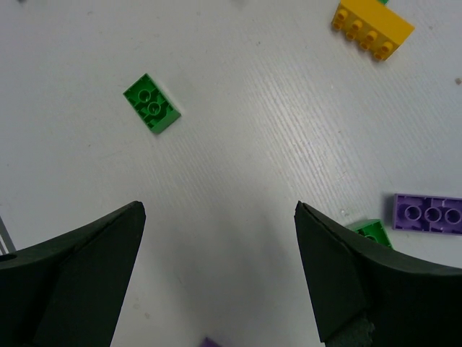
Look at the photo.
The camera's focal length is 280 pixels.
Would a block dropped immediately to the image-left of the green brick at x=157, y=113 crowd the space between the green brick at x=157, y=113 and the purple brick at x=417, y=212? no
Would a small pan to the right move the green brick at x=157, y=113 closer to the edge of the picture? yes
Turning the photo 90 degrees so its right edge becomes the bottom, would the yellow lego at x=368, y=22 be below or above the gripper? below
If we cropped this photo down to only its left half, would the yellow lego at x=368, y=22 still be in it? no
